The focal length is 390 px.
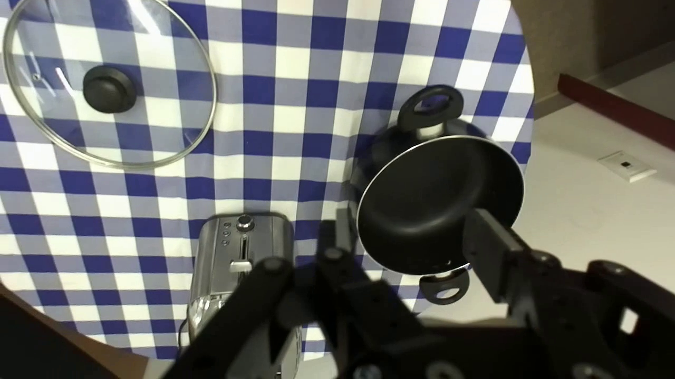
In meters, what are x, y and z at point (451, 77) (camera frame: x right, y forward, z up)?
(0.160, 0.549, 0.161)

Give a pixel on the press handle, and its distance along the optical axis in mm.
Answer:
(240, 267), 499 mm

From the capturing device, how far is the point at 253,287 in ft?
0.355

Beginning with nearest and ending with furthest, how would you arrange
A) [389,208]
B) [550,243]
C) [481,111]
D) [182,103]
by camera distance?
[182,103]
[481,111]
[389,208]
[550,243]

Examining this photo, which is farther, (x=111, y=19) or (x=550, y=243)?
(x=550, y=243)

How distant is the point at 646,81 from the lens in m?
1.232

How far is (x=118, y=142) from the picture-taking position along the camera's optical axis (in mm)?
544

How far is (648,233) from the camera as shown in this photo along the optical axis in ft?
2.788

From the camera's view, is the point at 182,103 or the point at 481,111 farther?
the point at 481,111

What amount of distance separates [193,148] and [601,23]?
139.4 cm

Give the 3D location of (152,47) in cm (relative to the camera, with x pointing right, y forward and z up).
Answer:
(-23.1, 48.1, 17.9)

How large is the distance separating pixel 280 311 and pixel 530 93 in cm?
58.7

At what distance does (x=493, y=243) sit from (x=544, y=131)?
128.4cm

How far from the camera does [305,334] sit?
31.93 inches

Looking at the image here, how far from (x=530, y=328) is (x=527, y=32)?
1418mm

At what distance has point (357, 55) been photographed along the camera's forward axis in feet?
1.695

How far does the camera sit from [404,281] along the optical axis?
745 millimetres

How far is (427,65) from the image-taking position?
1.755 feet

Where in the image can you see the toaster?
(213, 263)
